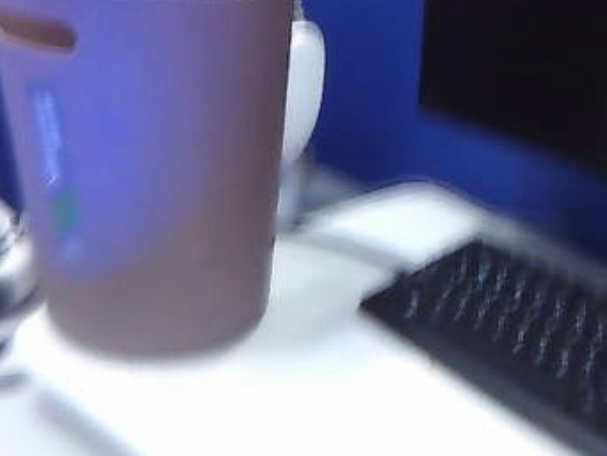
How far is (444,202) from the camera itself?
84.9 centimetres

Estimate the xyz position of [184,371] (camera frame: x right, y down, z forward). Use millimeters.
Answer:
(-83, 100, 580)

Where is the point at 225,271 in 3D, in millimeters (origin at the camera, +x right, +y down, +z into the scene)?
(-54, 30, 571)

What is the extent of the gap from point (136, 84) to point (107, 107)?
0.074 feet

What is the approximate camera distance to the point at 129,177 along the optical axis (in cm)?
51.0

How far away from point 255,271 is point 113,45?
0.20 meters

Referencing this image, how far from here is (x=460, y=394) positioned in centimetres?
55.4

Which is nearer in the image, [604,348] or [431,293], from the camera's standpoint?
[604,348]

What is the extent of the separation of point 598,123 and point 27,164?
38.6 centimetres

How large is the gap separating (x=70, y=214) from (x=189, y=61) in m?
0.13

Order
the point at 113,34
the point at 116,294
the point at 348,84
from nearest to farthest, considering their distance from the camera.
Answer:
the point at 113,34
the point at 116,294
the point at 348,84

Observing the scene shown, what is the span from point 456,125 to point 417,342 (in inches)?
7.63

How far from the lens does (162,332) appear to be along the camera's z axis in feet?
1.87

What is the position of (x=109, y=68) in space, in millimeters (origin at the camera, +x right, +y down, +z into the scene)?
(-109, -91, 477)

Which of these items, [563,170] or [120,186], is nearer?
[120,186]

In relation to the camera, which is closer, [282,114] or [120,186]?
[120,186]

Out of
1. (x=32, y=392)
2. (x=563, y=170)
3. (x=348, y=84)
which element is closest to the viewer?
(x=32, y=392)

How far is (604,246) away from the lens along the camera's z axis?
744mm

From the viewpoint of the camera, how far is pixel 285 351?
601 mm

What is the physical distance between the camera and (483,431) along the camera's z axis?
1.700 feet

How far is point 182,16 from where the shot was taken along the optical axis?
47.0cm

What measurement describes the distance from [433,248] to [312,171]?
329mm

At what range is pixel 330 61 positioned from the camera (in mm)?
1013
